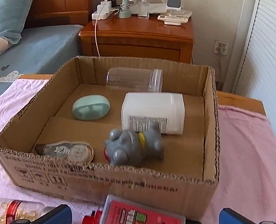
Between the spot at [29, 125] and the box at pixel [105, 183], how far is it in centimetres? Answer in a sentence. The straight-line distance between the box at pixel [105, 183] and the spot at [29, 125] is 15.9cm.
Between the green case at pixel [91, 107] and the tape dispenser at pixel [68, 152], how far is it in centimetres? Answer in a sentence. The straight-line distance between the tape dispenser at pixel [68, 152] and the green case at pixel [91, 107] is 8.7cm.
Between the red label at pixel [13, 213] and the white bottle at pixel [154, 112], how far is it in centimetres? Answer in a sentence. The straight-line distance between the white bottle at pixel [154, 112] and the red label at pixel [13, 213] is 21.1cm.
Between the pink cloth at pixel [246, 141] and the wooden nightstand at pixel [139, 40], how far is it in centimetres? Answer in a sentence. The straight-line distance between the wooden nightstand at pixel [139, 40] and the pink cloth at pixel [246, 141] is 68.8cm.
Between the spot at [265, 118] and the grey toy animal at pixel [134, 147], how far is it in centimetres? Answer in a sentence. The straight-line distance between the grey toy animal at pixel [134, 147] and the spot at [265, 118] is 27.9cm.
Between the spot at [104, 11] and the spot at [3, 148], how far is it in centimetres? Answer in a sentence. The straight-line distance between the spot at [3, 148] and the spot at [104, 11] is 94.1cm.
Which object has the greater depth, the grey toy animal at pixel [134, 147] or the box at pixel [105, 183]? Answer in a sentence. In this photo, of the grey toy animal at pixel [134, 147] and the box at pixel [105, 183], the more distant one is the grey toy animal.
